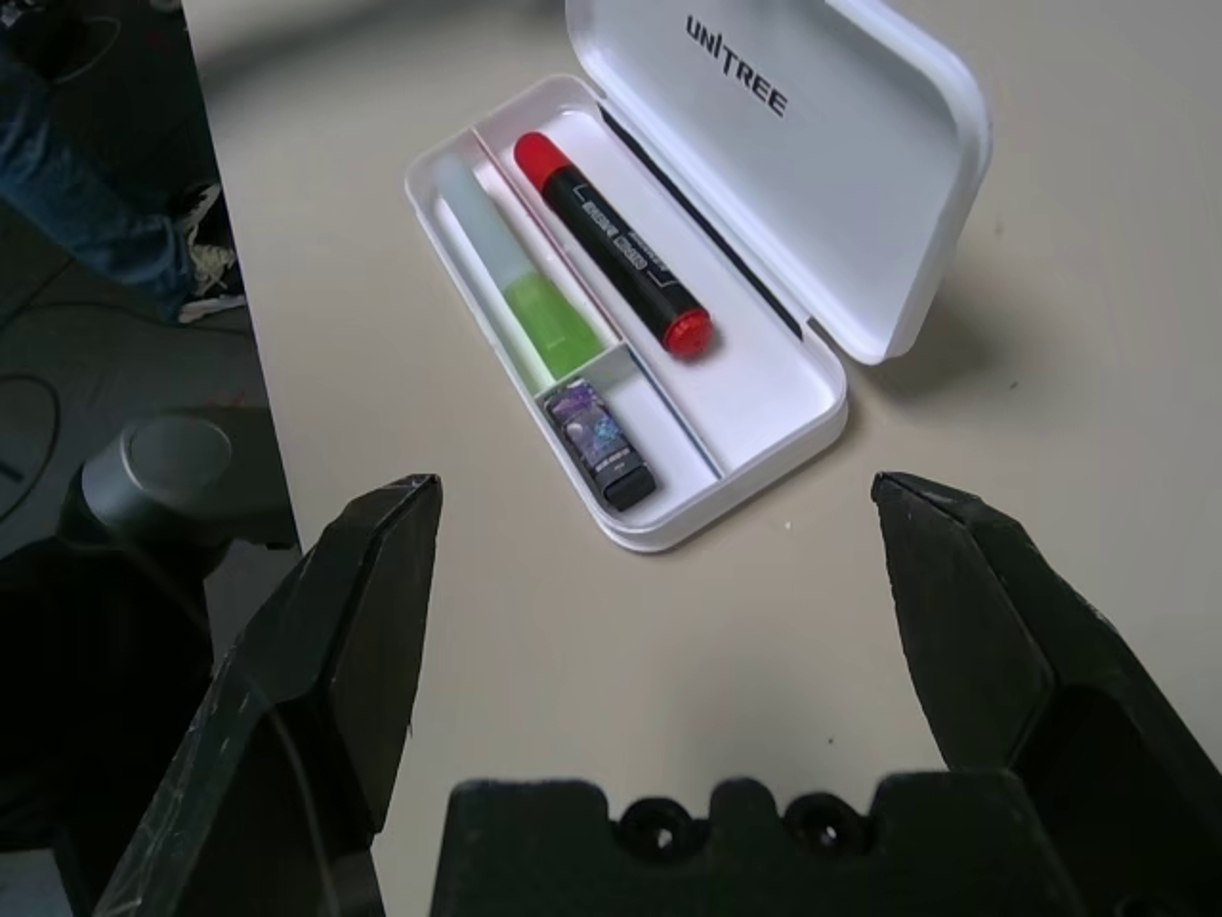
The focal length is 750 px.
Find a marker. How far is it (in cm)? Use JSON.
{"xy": [676, 319], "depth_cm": 24.2}
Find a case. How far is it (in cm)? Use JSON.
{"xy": [791, 144], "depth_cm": 21.4}
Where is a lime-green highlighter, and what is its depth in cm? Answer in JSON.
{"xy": [562, 335], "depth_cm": 24.5}
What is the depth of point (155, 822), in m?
0.07
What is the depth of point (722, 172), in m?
0.25
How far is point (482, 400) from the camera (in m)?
0.27
